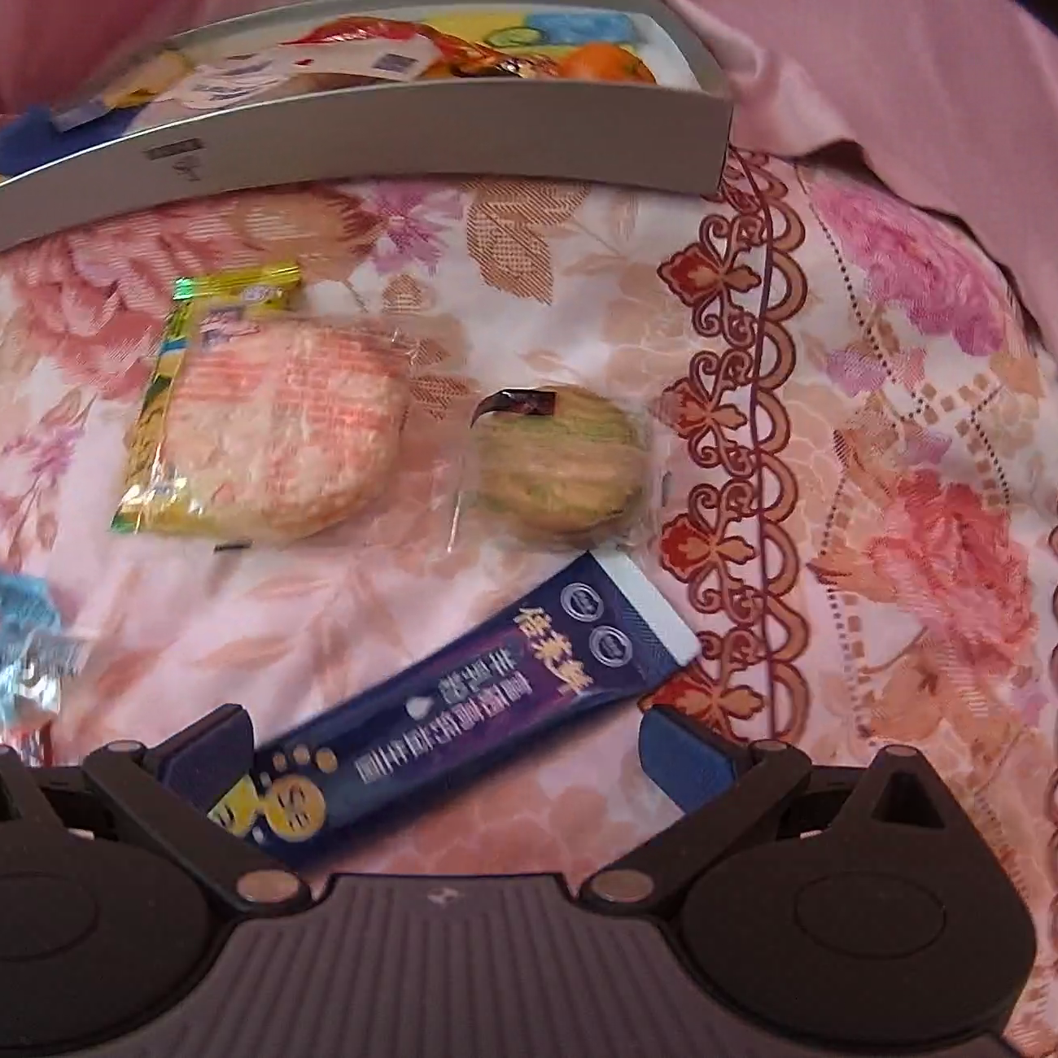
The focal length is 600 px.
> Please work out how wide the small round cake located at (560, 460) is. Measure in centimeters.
4.9 cm
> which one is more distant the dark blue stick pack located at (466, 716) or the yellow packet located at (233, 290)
The yellow packet
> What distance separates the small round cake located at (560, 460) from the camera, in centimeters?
16.6 cm
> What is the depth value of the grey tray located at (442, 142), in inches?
6.0 in
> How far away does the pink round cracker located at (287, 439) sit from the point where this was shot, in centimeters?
17.0 cm
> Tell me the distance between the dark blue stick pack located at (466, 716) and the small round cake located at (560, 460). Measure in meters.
0.075 m
